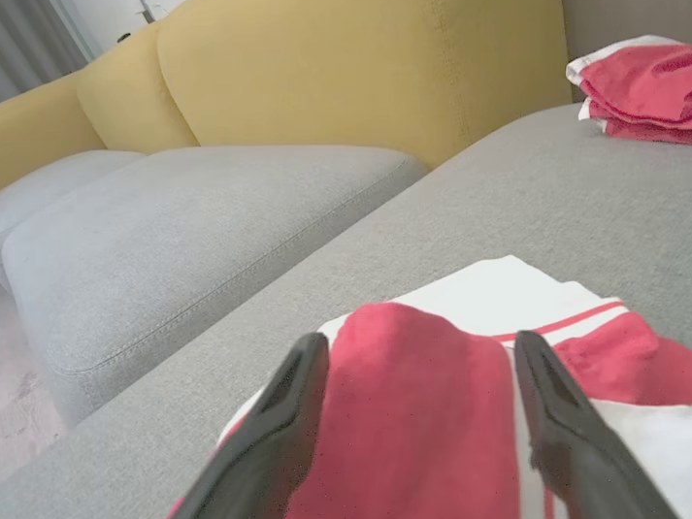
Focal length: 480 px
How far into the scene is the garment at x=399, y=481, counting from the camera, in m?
0.098 metres
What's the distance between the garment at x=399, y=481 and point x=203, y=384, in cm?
23.2 centimetres
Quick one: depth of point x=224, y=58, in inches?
44.8 inches
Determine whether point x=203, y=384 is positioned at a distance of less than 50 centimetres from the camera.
yes
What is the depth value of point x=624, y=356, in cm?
14.0 centimetres
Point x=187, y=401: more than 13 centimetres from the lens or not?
yes
